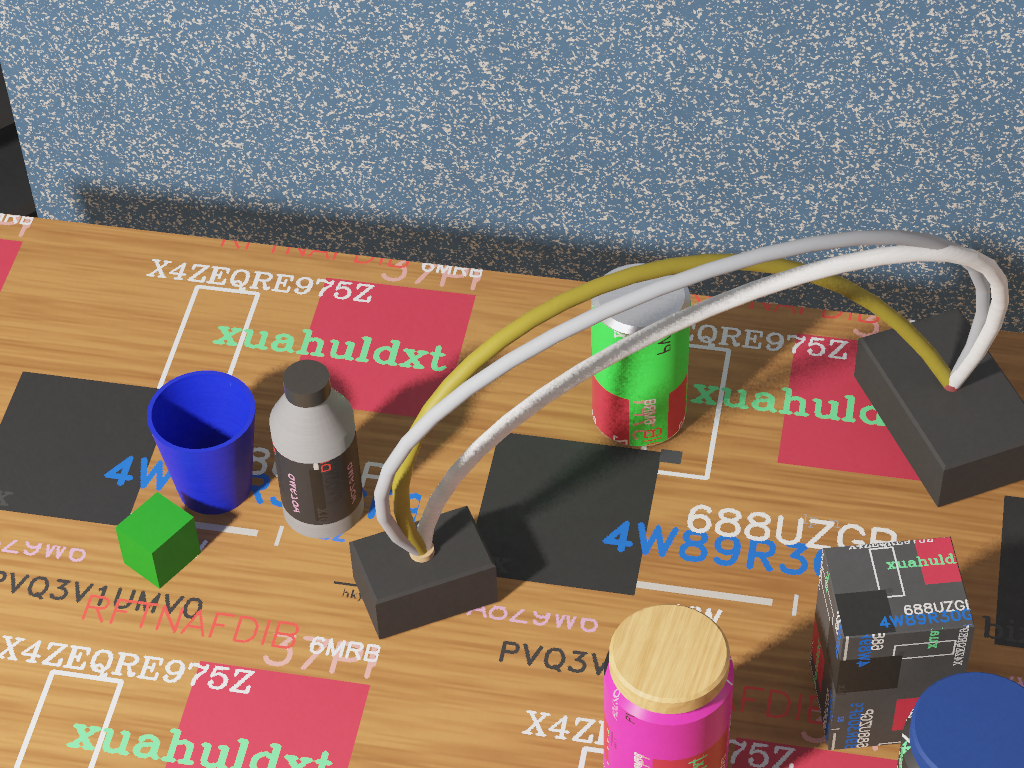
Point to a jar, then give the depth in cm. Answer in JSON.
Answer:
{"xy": [667, 691], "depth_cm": 138.4}

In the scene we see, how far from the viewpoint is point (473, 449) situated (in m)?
1.523

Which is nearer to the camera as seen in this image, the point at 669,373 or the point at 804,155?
the point at 669,373

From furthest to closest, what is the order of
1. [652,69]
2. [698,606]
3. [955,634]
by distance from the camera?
[652,69]
[698,606]
[955,634]

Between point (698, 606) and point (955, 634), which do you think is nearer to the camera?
point (955, 634)

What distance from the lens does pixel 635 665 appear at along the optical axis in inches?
54.97

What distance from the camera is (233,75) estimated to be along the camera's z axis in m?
2.070

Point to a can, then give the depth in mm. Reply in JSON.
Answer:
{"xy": [645, 377], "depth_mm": 1621}

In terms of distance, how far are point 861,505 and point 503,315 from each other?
0.304 meters

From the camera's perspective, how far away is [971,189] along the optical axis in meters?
2.010

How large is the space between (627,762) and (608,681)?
0.195 feet

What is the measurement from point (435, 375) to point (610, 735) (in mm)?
378

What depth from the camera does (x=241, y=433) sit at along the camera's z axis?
1.594 m

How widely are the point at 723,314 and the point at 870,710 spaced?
0.381 meters

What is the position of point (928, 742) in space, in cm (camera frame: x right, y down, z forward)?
(23.8, 20.5, 138.2)

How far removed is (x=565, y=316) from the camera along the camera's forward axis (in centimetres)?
176.4

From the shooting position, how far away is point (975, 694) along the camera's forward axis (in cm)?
140.2

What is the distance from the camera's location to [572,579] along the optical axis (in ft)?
5.270

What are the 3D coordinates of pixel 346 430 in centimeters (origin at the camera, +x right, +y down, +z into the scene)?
(-10.8, 3.0, 157.3)
